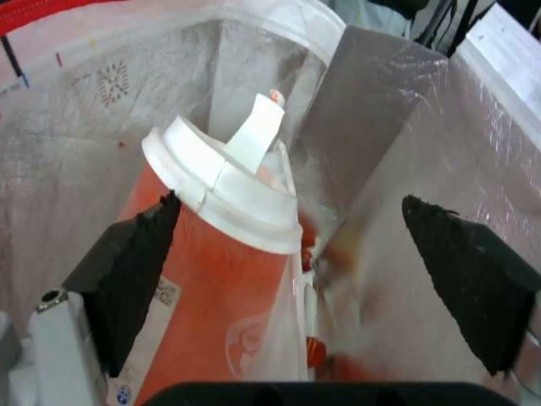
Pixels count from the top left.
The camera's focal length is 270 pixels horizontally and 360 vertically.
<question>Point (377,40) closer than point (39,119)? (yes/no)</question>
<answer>No.</answer>
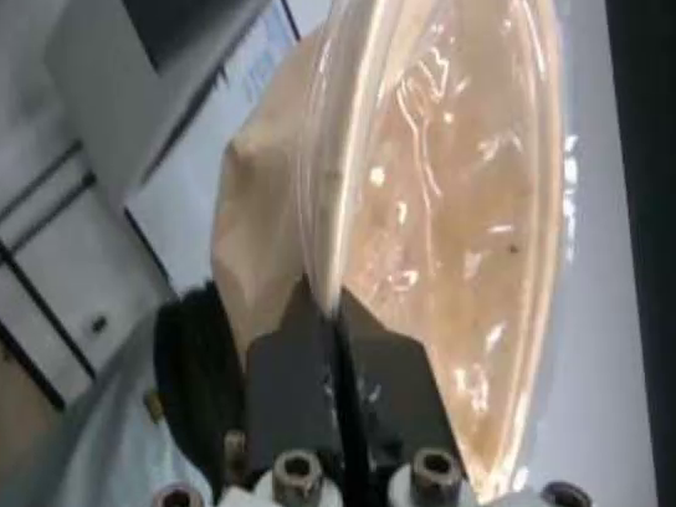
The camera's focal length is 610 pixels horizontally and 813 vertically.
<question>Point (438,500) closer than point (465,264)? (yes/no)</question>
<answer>Yes.</answer>
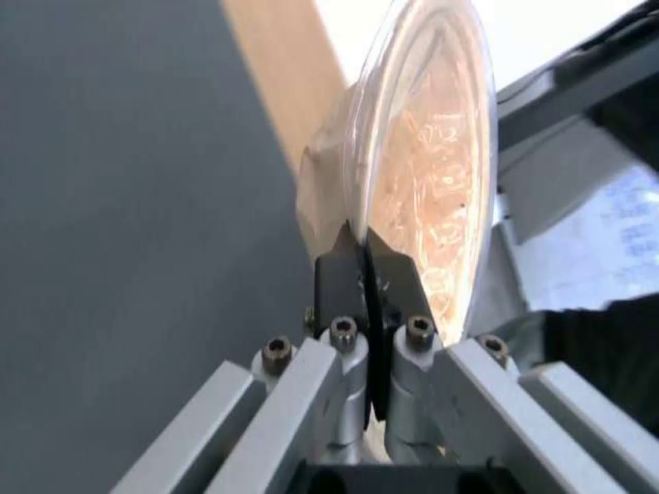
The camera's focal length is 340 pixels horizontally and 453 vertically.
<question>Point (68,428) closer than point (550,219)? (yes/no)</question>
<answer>Yes.</answer>
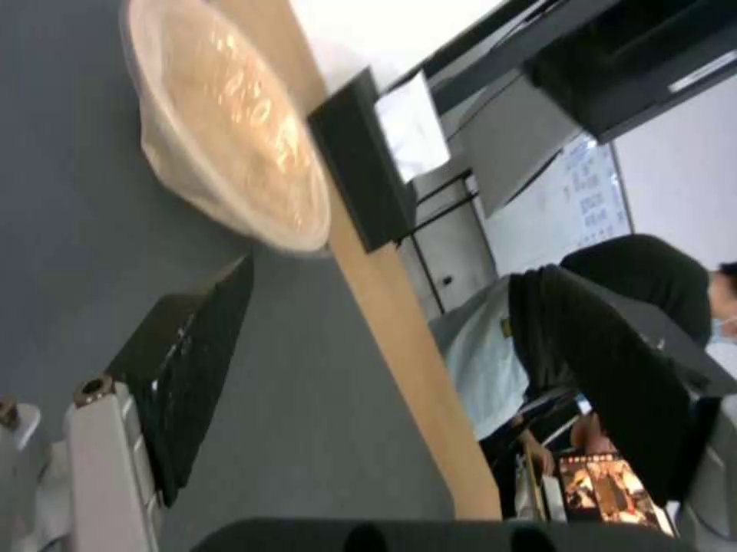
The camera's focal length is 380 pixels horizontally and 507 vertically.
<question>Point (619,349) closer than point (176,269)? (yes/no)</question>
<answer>Yes.</answer>
